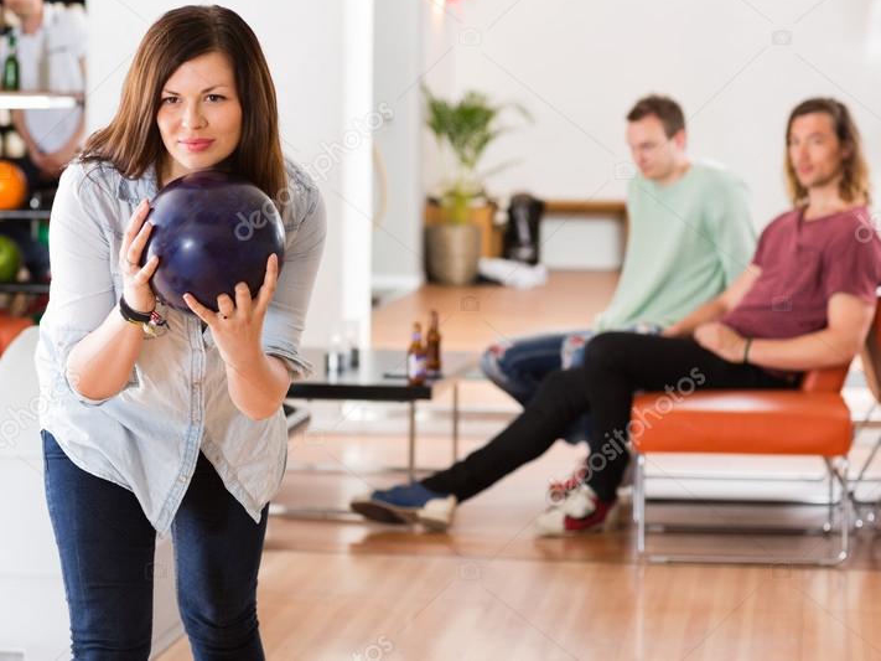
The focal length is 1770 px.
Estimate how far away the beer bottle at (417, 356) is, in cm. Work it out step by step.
Opposite edges: (416, 321), (416, 384)
True size ≈ 18.6 cm
Size in the image = 384 - 321 = 63 px
Distance from the camera = focal length × true size / size in the image = 1770 × 18.6 / 63 = 522.6 cm
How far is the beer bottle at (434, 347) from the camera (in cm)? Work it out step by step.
Opposite edges: (434, 309), (434, 377)
True size ≈ 20.6 cm
Size in the image = 377 - 309 = 68 px
Distance from the camera = focal length × true size / size in the image = 1770 × 20.6 / 68 = 536.2 cm
